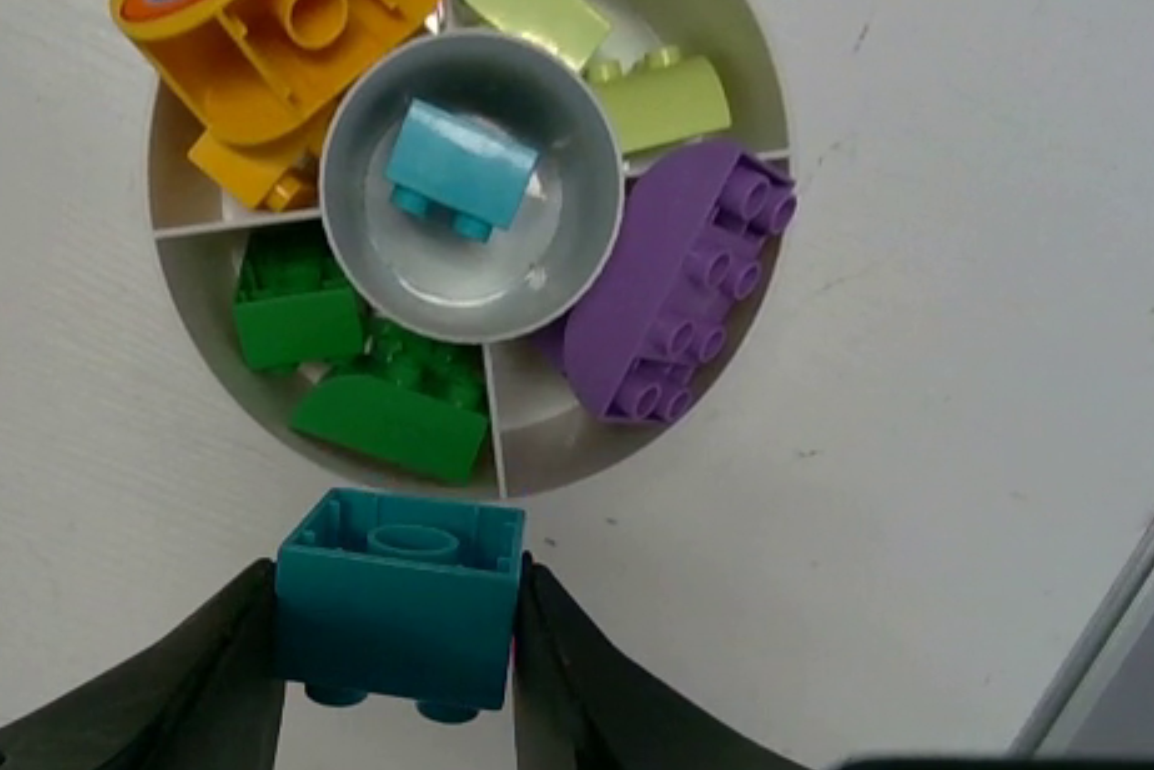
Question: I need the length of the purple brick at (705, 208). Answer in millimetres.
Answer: Looks like 62 millimetres.

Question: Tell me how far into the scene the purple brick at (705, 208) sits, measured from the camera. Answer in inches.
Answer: About 7.9 inches from the camera.

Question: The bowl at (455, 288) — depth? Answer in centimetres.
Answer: Its depth is about 23.2 centimetres.

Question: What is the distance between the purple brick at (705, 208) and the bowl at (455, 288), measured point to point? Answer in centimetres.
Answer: ~6.1 centimetres

